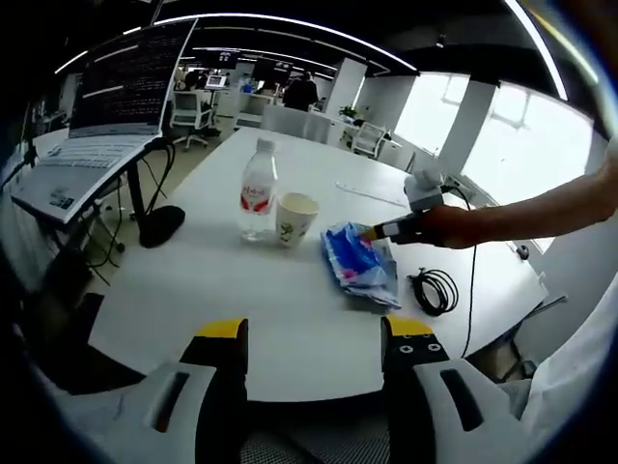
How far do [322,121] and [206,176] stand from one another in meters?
0.939

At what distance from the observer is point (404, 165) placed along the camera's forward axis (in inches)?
147.53

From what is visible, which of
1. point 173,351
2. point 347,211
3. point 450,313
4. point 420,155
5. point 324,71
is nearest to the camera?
point 173,351

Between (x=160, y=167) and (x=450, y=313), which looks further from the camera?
(x=160, y=167)

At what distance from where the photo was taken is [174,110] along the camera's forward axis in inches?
77.50

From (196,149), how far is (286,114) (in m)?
2.029

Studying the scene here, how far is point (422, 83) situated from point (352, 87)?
7.233 feet

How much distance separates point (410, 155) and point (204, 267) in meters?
4.243

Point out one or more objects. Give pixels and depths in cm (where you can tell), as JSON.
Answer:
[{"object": "paper cup", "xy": [294, 218], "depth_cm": 32.0}, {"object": "water bottle", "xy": [257, 191]}, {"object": "blue plastic packet", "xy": [359, 263], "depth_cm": 33.7}, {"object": "coiled black cable", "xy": [435, 289]}, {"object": "laptop", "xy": [97, 145]}]

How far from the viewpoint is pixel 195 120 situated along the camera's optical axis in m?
2.174

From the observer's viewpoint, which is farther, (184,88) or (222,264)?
(184,88)

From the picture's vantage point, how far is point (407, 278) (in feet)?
1.298

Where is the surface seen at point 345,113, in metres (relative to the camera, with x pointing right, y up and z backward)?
(0.585, 2.266, -3.470)

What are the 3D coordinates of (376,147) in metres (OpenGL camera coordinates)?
(1.112, 1.513, -3.388)

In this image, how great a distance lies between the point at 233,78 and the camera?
10.914 feet

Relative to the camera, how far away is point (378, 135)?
3.268 m

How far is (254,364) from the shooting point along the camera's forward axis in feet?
0.621

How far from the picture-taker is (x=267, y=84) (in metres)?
2.379
